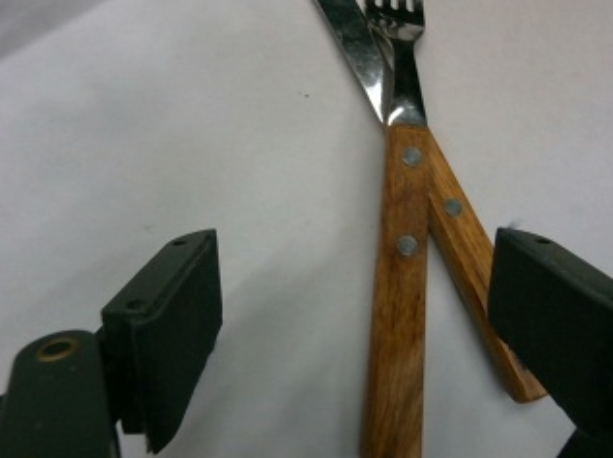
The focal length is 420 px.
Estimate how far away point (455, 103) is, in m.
0.16
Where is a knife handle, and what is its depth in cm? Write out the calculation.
Position in the image: (393, 428)
Edges: (374, 290), (425, 293)
Span in the image = √((425 - 374)² + (293 - 290)²) = 51 px
True span ≈ 1.5 cm
Depth = focal length · true span / span in the image = 420 · 1.5 / 51 = 12.4 cm
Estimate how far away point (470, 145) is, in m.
0.15
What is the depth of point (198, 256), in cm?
8.5
